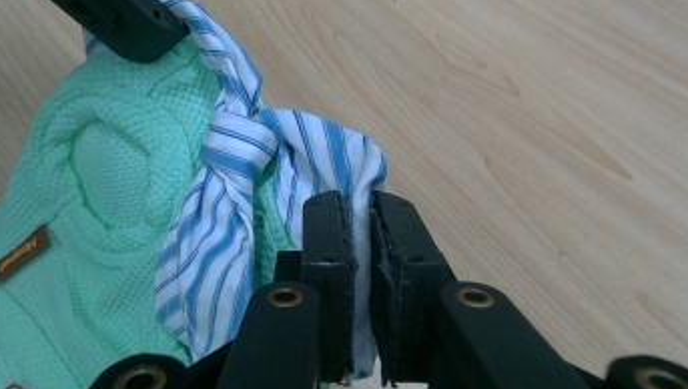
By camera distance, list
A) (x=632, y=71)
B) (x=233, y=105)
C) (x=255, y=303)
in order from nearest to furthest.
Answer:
1. (x=255, y=303)
2. (x=233, y=105)
3. (x=632, y=71)

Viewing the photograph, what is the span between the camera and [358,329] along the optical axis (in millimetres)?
91

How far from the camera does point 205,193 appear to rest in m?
0.10

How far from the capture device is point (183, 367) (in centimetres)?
5.7

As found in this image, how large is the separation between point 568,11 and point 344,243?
0.937 feet

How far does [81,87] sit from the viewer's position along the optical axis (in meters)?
0.14

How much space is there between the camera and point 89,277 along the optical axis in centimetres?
16.4

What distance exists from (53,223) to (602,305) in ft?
0.77

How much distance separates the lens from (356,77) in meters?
0.25

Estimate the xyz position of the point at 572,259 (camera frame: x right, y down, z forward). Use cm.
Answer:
(10.4, 3.0, 20.5)

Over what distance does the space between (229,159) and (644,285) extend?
197mm

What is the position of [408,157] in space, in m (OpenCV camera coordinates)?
(0.032, -0.019, 0.225)

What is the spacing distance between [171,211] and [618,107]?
9.63 inches

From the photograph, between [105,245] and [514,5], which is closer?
[105,245]

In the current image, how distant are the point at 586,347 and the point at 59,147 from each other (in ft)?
0.73

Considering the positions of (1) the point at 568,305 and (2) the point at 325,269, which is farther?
(1) the point at 568,305

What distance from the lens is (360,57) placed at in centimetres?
25.6

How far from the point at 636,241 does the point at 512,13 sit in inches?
6.27

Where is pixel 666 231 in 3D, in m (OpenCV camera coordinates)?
(0.154, 0.018, 0.217)

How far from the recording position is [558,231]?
212mm

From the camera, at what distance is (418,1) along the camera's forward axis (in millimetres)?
284

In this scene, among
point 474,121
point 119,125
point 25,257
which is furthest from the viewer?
point 474,121

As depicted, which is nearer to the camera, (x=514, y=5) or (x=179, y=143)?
(x=179, y=143)
